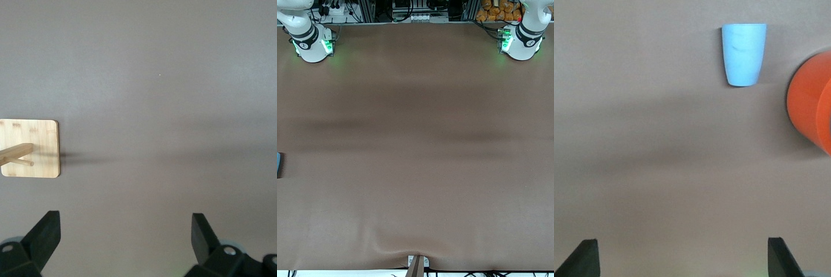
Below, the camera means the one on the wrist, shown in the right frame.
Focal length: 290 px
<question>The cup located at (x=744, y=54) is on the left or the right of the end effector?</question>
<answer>Right.</answer>
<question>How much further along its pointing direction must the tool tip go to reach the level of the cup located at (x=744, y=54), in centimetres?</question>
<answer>Approx. 35.2 cm.</answer>
